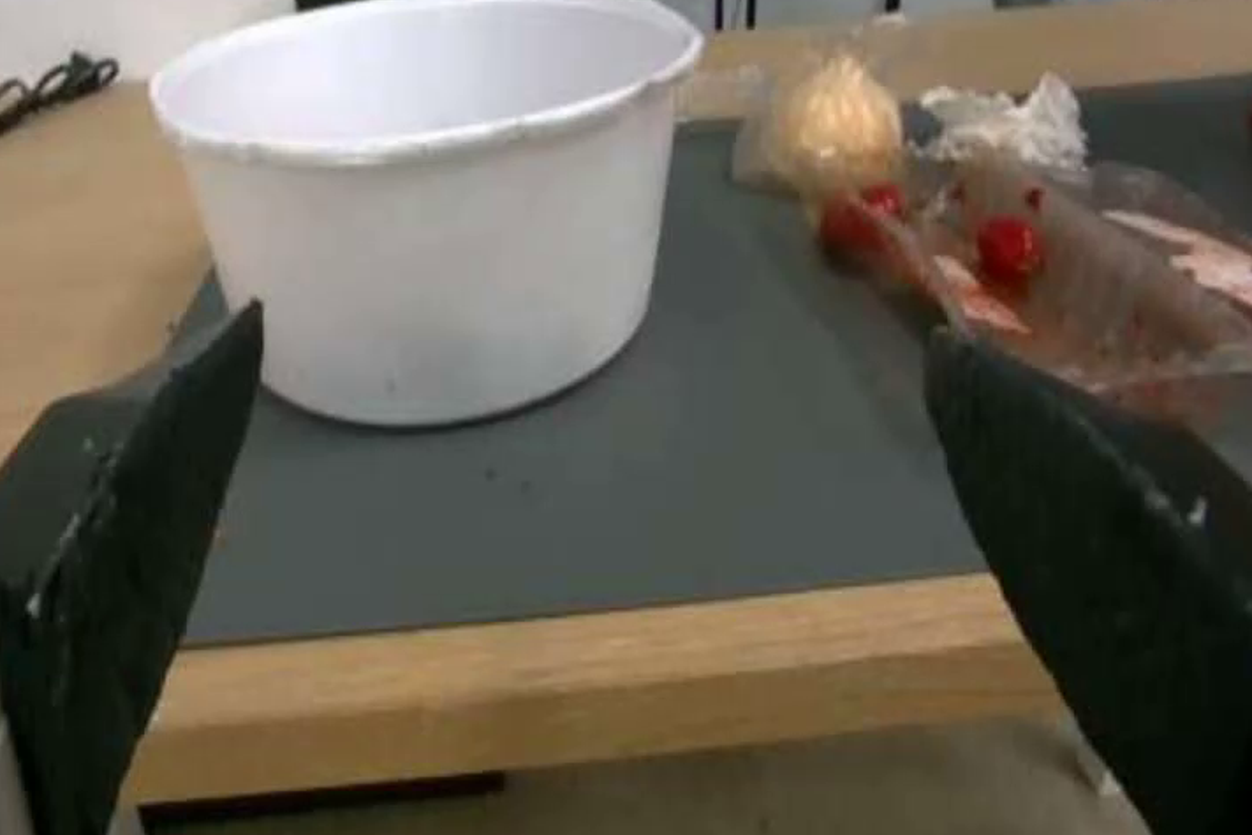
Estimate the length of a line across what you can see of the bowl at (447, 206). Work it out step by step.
Physical span ~ 18.2 cm
Edge pixels: (208, 239), (669, 177)
Span in the image = sqrt((669 - 208)**2 + (239 - 177)**2) = 465 px
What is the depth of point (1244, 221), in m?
0.410
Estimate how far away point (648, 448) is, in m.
0.316
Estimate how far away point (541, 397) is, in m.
0.342
